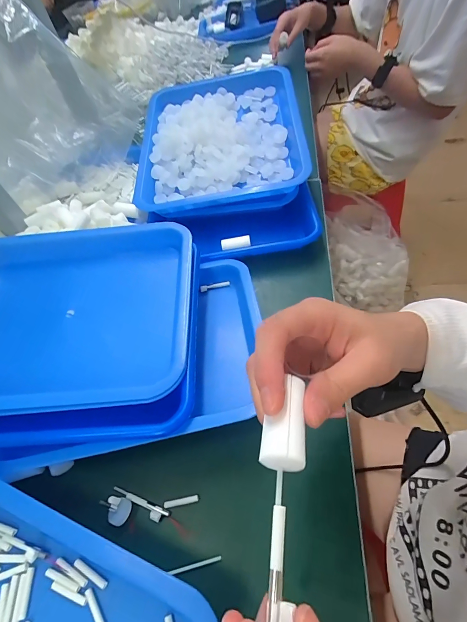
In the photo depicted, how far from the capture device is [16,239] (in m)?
0.391

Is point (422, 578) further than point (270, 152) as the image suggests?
No

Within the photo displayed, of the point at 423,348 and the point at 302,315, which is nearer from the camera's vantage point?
the point at 302,315

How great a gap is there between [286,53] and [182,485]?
0.981 metres

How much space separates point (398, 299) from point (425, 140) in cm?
44.5

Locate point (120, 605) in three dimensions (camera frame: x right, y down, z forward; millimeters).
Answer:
(-82, 213, 227)

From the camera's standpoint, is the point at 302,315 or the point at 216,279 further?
the point at 216,279

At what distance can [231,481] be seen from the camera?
0.281 m

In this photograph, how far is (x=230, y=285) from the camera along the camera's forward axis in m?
0.413

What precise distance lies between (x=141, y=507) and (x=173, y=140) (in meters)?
0.510

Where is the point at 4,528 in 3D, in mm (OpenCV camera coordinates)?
(-192, 183, 264)

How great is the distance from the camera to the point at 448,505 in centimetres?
33.7

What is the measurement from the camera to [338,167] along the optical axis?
95.4cm

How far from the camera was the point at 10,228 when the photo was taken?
1.465 feet

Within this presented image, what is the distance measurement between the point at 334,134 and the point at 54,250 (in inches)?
33.66

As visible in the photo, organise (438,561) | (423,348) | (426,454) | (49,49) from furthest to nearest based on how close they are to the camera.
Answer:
(49,49), (426,454), (438,561), (423,348)

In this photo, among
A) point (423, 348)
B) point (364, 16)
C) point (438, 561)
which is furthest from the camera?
point (364, 16)

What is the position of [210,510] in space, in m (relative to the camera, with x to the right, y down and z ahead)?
(-0.020, 0.174, 0.273)

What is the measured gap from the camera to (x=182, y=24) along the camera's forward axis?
3.455 ft

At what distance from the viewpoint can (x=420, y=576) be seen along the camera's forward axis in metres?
0.330

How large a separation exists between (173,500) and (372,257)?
0.967m

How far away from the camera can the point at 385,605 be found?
1.341 ft

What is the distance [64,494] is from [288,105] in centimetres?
61.7
